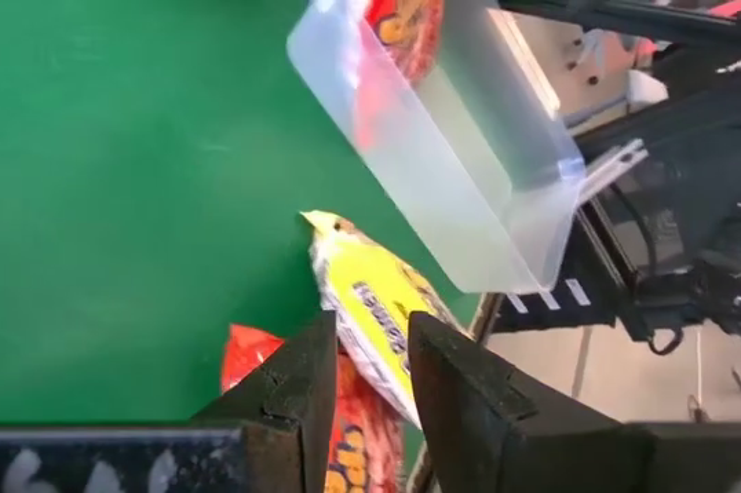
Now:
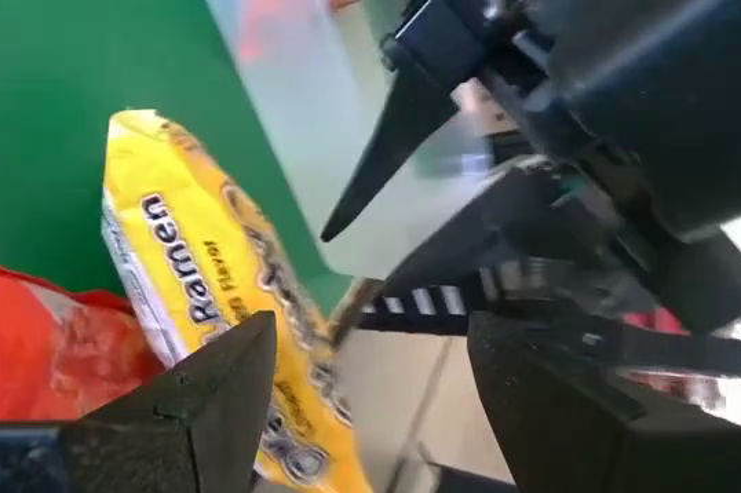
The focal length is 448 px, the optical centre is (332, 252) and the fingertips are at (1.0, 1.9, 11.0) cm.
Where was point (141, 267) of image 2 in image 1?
[355, 325]
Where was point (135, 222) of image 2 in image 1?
[349, 298]
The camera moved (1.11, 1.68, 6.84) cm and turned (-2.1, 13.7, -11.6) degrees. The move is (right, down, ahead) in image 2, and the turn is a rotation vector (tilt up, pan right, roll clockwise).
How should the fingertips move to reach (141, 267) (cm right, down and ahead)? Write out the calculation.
In image 1: (355, 325)
Lens distortion: small
Corrected for the turn = (355, 325) rotated by (2.1, -13.7, 11.6) degrees = (234, 302)
Parallax in x = 234 - 141 = 93 px
Pixels from centre = 234 - 332 = -98 px
Depth = (focal length × move right - pixels from centre × move ahead) / parallax = (448 × 1.11 - (-98) × 6.84) / 93 = (497.28 - (-670.32)) / 93 = 1167.6 / 93 = 12.6 cm
Right of the camera = (x - centre x) × depth / focal length = (141 - 332) × 12.6 / 448 = -5.4 cm
Down from the camera = (y - centre y) × depth / focal length = (267 - 252) × 12.6 / 448 = 0.4 cm
From the fingertips = (right, down, depth) - fingertips = (-5.4, 0.4, 12.6) - (1.0, 1.9, 11.0) = (-6.4, -1.5, 1.6) cm
Would closing now pinch that exact spot? no
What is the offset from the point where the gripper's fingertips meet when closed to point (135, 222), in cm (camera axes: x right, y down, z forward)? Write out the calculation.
In image 1: (349, 298)
Lens distortion: small
Corrected for the turn = (349, 298) rotated by (2.1, -13.7, 11.6) degrees = (233, 274)
Parallax in x = 233 - 135 = 98 px
Pixels from centre = 233 - 332 = -99 px
Depth = (focal length × move right - pixels from centre × move ahead) / parallax = (448 × 1.11 - (-99) × 6.84) / 98 = (497.28 - (-677.16)) / 98 = 1174.44 / 98 = 12.0 cm
Right of the camera = (x - centre x) × depth / focal length = (135 - 332) × 12.0 / 448 = -5.3 cm
Down from the camera = (y - centre y) × depth / focal length = (222 - 252) × 12.0 / 448 = -0.8 cm
From the fingertips = (right, down, depth) - fingertips = (-5.3, -0.8, 12.0) - (1.0, 1.9, 11.0) = (-6.3, -2.7, 1.0) cm
Would closing now pinch that exact spot? no
